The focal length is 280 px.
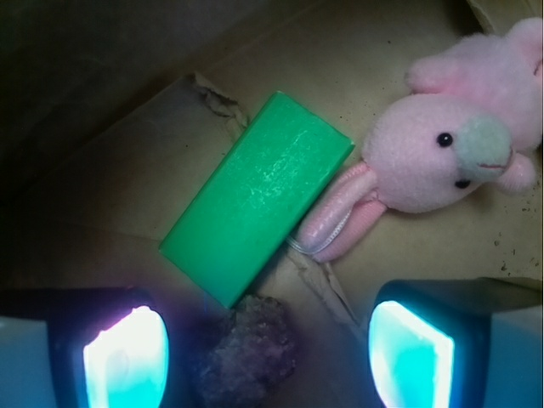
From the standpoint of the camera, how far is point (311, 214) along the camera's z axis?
0.320ft

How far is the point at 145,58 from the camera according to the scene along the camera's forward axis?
0.113 meters

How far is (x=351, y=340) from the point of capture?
0.109m

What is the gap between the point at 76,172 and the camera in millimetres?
118

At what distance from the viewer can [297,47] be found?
0.126m

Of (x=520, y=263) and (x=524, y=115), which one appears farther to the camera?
(x=520, y=263)

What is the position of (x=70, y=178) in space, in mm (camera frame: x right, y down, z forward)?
(-82, -13, 118)

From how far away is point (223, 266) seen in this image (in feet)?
0.310

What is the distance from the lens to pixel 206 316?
0.109 metres

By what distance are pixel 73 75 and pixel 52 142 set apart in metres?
0.031

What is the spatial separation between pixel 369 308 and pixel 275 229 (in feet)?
0.191

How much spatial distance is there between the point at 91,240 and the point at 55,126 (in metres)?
0.050

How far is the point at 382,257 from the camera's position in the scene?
11.8 centimetres

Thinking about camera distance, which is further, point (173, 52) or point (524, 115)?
point (173, 52)

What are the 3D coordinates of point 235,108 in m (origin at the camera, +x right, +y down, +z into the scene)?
(-0.010, -0.043, 0.120)

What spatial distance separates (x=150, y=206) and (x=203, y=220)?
0.033m

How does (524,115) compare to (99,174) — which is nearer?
(524,115)

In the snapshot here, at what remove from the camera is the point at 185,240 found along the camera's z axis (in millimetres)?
96

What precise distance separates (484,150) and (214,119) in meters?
0.097

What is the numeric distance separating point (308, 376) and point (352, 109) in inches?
4.55

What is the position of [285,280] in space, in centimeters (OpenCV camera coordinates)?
(1.1, 2.9, 11.2)
